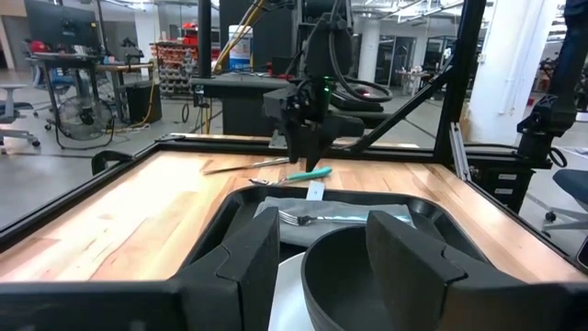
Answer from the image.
how far away is the spot at pixel (522, 16) from the camera in this shot
Give it in centimeters.
285 cm.
Tell me how far into the scene the spot at pixel (332, 178) sits, measured from the camera. Give it in centimeters.
Somewhere near 65 cm.
Determine whether the spot at pixel (398, 158) is positioned farther from the camera than the spot at pixel (75, 115). (yes/no)
No
